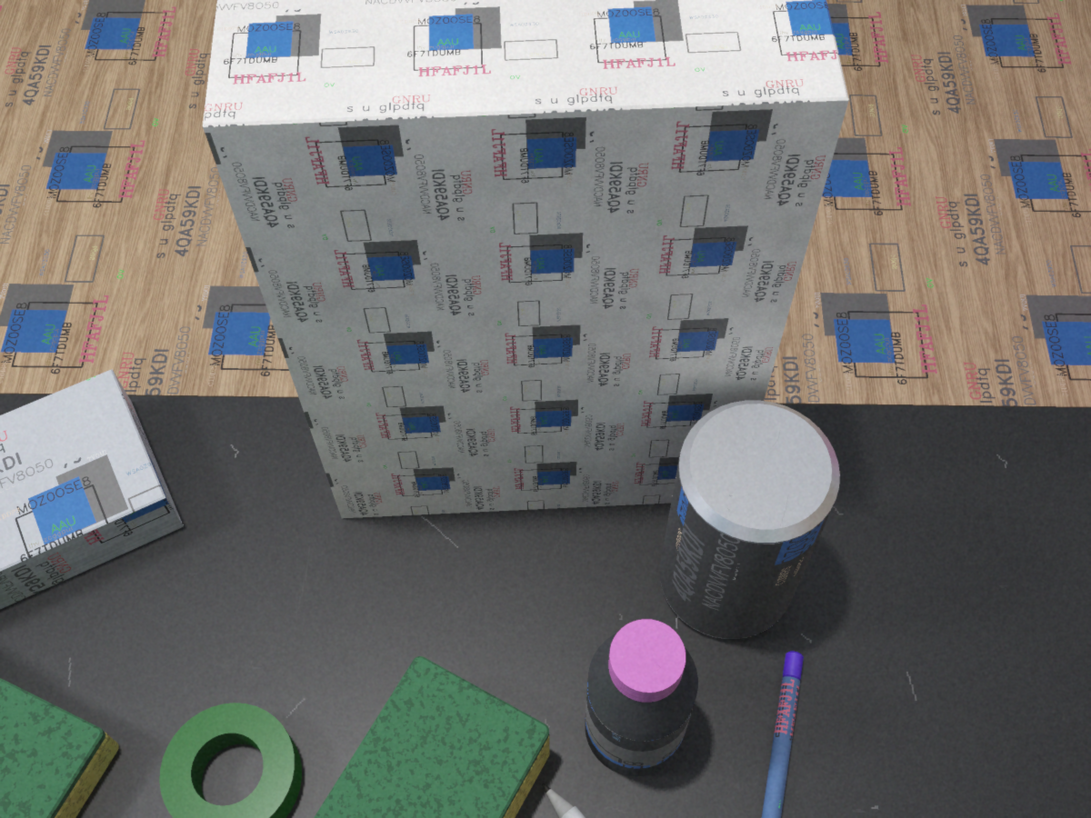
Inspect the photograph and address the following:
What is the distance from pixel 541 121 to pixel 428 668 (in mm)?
269

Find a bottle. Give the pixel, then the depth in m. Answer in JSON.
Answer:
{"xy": [639, 698], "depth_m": 0.497}

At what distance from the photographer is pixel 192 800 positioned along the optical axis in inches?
21.70

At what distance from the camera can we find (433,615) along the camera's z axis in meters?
0.613

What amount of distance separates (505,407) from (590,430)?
4.5cm

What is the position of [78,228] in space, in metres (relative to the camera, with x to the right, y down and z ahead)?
(-0.657, -0.254, 1.770)

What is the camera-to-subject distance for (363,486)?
0.608 m

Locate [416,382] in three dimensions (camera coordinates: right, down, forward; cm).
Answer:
(-5.4, -1.1, 52.6)

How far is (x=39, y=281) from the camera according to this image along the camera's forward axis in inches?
67.93

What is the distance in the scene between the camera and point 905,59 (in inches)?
75.48

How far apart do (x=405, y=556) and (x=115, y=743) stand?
0.520ft

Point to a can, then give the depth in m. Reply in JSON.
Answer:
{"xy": [745, 516], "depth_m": 0.504}

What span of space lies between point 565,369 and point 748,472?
86mm

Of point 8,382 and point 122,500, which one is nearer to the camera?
point 122,500

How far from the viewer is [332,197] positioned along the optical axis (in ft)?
1.380

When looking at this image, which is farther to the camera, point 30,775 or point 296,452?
point 296,452

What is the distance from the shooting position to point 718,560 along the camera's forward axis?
1.731 ft

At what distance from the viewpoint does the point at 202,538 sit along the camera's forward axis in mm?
634

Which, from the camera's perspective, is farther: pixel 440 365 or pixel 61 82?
pixel 61 82
